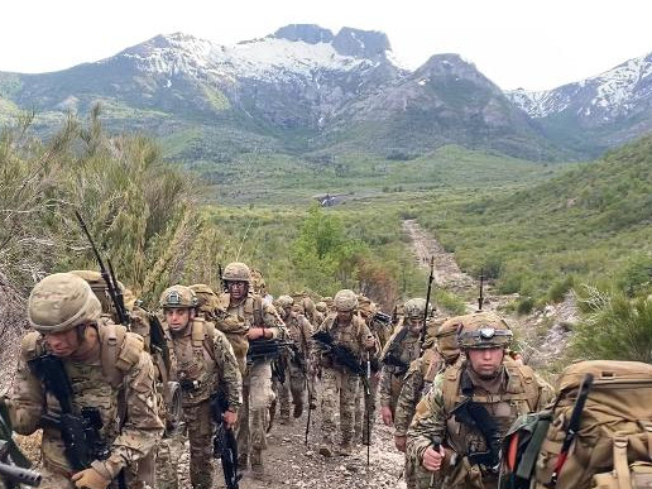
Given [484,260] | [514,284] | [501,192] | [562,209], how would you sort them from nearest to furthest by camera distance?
[514,284] → [484,260] → [562,209] → [501,192]

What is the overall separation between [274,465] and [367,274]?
1507cm

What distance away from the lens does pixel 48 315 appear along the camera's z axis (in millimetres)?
3064

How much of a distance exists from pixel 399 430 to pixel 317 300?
42.9 ft

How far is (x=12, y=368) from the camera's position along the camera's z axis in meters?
6.65

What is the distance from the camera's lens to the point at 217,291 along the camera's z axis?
11661 millimetres

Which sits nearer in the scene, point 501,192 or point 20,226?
point 20,226

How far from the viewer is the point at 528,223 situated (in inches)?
1646

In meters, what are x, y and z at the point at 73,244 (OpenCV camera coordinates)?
(-3.87, 0.00, 9.08)

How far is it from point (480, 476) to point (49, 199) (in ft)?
26.6

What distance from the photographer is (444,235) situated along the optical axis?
44609mm

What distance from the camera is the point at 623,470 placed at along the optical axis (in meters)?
2.14

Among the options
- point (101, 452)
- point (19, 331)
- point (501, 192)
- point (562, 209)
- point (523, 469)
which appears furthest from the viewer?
point (501, 192)

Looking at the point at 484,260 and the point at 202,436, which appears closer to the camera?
the point at 202,436

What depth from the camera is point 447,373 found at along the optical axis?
4112mm

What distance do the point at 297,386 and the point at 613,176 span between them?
36984 mm

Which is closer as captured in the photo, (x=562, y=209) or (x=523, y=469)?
(x=523, y=469)

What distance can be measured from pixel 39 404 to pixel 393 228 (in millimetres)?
46288

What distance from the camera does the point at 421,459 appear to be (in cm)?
375

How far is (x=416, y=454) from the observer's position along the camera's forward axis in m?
3.81

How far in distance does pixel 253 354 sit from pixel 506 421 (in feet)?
13.9

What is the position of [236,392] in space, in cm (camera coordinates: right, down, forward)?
(-84, 140, 562)

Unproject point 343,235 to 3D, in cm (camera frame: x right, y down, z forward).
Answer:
(72, -37, 2616)
